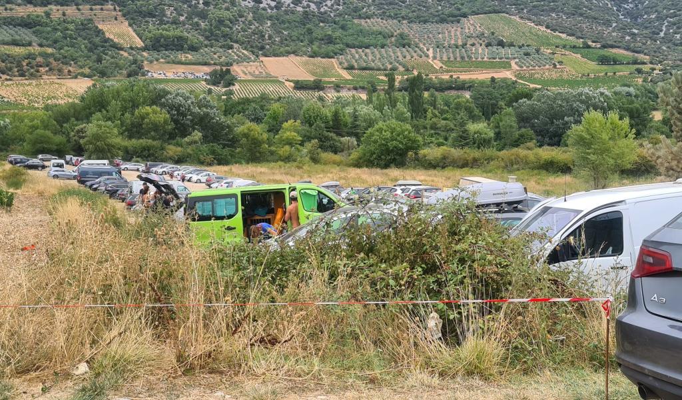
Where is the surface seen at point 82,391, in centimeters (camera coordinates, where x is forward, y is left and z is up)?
(454, 182, -135)

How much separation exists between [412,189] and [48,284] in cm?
2906

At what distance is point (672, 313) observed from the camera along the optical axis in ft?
11.3

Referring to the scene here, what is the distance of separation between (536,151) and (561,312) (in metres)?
62.8

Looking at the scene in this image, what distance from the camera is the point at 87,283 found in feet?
18.3

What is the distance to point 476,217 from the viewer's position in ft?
20.4

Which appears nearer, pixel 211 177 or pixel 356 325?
pixel 356 325

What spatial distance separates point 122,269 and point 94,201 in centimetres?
1179

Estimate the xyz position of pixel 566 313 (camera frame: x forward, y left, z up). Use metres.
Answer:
(5.69, -1.99, -1.00)

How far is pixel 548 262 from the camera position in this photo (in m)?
7.05

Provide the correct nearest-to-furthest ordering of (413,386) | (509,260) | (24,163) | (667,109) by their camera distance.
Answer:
(413,386), (509,260), (667,109), (24,163)

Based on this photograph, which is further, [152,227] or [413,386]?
[152,227]

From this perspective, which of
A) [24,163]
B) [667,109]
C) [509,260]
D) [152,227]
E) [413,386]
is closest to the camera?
[413,386]

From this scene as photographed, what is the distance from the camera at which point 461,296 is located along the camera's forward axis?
551cm

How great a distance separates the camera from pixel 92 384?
4.65 metres

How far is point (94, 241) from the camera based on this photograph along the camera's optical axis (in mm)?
5984

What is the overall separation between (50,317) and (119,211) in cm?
777

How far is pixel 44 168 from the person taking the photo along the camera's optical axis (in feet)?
211

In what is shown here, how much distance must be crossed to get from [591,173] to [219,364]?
4673cm

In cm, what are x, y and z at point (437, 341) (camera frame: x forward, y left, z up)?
(527, -79, -115)

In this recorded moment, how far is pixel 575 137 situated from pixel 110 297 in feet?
158

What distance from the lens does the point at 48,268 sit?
588 cm
